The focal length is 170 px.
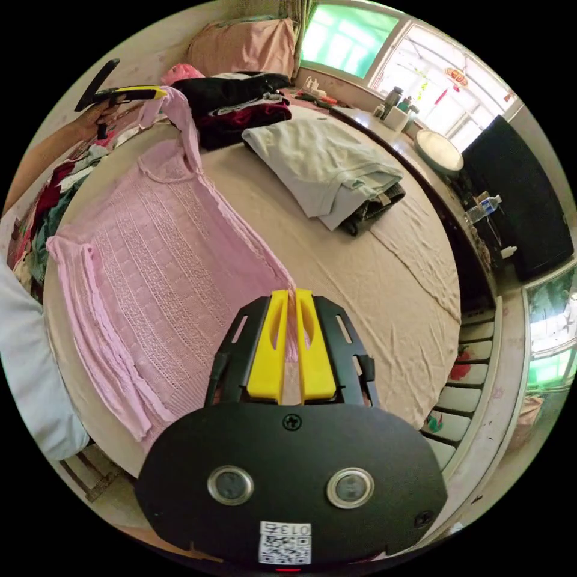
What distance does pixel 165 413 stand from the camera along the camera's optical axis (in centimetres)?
16.1

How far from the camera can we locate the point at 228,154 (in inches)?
11.78

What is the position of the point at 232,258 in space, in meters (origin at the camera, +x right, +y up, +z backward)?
(-0.084, 0.050, -0.237)

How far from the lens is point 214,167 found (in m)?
0.283

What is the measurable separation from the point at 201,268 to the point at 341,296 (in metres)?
0.225

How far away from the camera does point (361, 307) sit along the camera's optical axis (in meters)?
0.276

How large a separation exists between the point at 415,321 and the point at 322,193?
319mm

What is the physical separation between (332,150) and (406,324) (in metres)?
0.391

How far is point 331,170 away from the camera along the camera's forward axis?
0.258m

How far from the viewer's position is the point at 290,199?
0.974 ft

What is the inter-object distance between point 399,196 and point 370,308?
27.6cm

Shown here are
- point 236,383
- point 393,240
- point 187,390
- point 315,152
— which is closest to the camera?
point 236,383

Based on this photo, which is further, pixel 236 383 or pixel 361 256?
pixel 361 256

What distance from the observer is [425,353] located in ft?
0.947

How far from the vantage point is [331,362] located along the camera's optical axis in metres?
0.070

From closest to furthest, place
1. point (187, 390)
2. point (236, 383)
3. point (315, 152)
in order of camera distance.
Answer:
1. point (236, 383)
2. point (187, 390)
3. point (315, 152)

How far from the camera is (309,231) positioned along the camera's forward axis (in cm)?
28.8

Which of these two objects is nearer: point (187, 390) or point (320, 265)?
point (187, 390)

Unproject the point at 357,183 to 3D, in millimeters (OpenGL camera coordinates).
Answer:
(118, 189, -244)

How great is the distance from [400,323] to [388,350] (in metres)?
0.061

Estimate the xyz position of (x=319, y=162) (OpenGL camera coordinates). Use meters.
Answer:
(0.056, 0.244, -0.259)

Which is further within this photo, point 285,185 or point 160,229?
point 285,185

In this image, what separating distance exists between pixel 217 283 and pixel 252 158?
0.986ft
